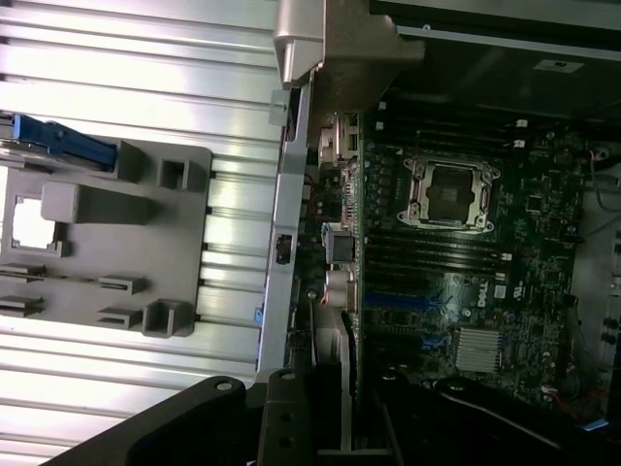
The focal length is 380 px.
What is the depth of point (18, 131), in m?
0.25
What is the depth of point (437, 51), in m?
0.27
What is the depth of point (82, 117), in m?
0.42
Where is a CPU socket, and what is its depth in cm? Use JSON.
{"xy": [449, 189], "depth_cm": 39.5}
